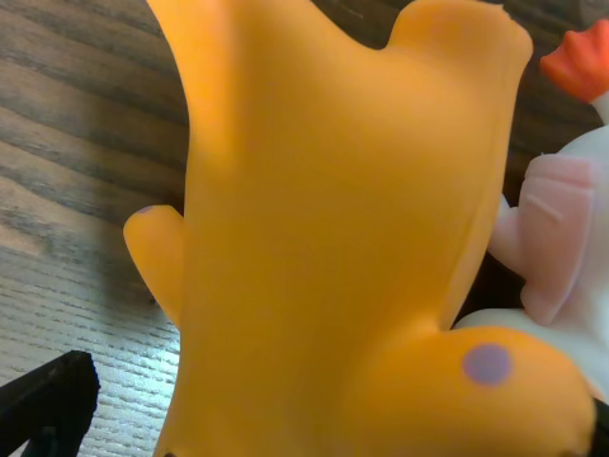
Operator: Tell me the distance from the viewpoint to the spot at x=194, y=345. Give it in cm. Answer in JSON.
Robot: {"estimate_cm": 8.1}
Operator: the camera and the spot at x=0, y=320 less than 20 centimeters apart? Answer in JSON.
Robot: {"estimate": true}
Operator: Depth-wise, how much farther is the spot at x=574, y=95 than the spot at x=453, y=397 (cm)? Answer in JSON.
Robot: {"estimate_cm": 5.2}
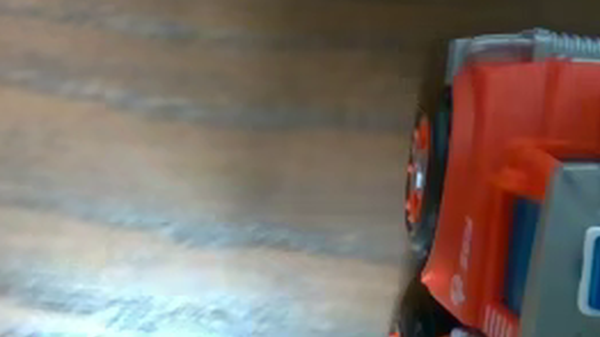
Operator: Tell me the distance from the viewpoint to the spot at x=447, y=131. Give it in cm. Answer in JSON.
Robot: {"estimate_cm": 13.0}
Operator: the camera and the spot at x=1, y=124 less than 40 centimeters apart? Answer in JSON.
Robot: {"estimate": true}
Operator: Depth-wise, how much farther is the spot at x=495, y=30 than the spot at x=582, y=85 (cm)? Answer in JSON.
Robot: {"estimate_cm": 4.0}
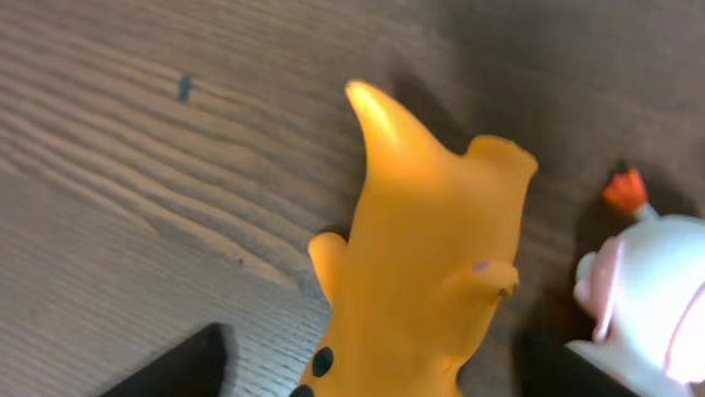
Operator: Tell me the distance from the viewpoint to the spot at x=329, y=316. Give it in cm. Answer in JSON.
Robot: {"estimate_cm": 18.9}
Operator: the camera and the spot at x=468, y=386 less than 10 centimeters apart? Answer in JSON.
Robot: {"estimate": false}
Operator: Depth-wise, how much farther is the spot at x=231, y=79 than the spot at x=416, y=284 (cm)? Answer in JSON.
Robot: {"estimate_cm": 9.0}
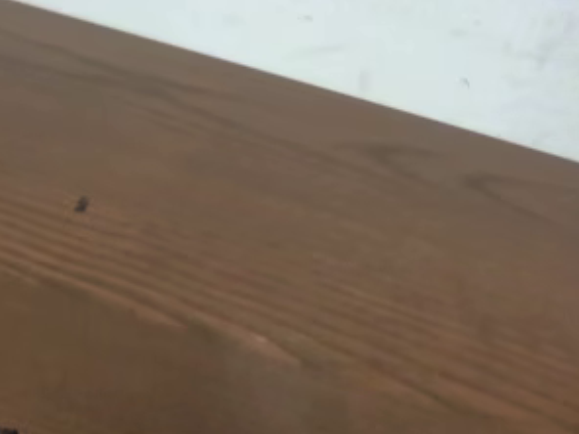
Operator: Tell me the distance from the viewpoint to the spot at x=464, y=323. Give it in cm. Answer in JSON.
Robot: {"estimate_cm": 37.0}
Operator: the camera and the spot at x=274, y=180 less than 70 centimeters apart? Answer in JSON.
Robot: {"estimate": true}
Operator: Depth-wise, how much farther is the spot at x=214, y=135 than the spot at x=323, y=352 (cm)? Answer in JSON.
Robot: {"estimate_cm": 17.0}
